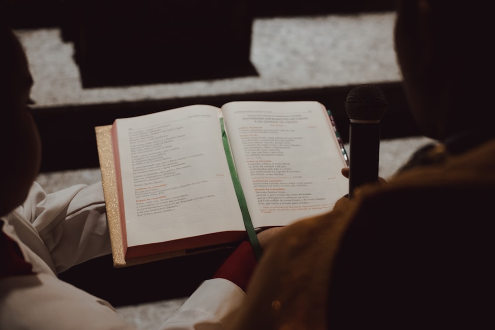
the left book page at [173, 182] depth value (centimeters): 113.1
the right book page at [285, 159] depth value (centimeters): 117.5
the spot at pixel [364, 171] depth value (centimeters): 98.6
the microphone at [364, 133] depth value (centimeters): 97.7
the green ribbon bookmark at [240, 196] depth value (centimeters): 111.2
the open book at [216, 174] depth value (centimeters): 113.9
